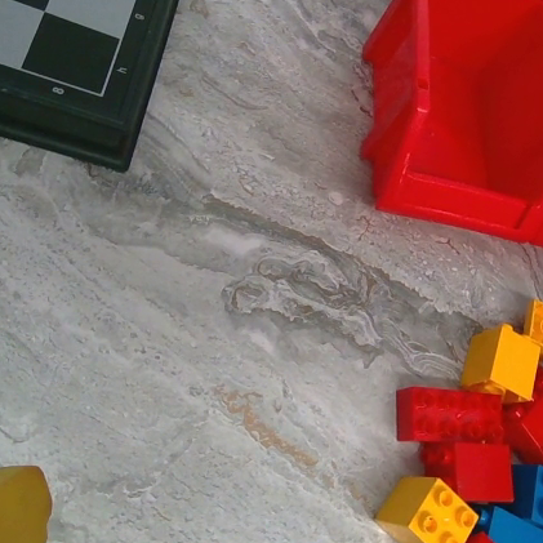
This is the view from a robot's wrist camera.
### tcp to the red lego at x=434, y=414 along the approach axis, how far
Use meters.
About 0.174m.

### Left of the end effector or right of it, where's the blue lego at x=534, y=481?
Right.

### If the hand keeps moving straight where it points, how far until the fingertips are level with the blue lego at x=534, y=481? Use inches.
5.9in in the pointing direction.

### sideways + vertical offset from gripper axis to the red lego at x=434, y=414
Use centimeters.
It's 8.1cm to the right and 11.7cm down.

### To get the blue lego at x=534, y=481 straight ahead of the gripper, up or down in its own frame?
Move the gripper down.

